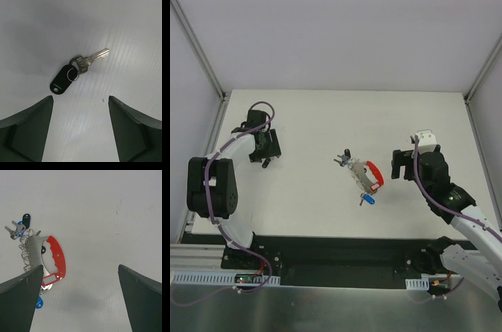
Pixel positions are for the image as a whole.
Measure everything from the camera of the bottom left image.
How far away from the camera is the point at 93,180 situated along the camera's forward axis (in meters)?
0.420

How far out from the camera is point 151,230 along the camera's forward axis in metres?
0.365

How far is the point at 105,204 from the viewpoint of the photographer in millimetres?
392

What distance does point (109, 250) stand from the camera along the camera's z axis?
0.348 metres

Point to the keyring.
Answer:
[32,254]

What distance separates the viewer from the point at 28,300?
0.356 feet

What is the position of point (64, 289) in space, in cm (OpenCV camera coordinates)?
(-3.9, 9.3, 31.9)

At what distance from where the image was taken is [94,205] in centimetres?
39.1

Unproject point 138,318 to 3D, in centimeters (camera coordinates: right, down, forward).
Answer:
(4.4, 5.1, 9.8)

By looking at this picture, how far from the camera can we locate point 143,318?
9.1cm

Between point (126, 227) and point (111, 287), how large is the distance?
6.71 inches

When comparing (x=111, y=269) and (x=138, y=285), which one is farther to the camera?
(x=111, y=269)

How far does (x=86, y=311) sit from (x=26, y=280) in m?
0.237

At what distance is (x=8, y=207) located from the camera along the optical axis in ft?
1.278

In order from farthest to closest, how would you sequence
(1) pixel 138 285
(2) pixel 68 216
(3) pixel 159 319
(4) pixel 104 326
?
(2) pixel 68 216, (4) pixel 104 326, (1) pixel 138 285, (3) pixel 159 319

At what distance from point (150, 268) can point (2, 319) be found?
0.343 m

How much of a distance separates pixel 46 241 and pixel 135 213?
0.880 feet

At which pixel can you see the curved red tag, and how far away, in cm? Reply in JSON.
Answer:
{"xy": [57, 256], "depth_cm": 34.4}

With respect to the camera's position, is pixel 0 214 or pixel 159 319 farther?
pixel 0 214
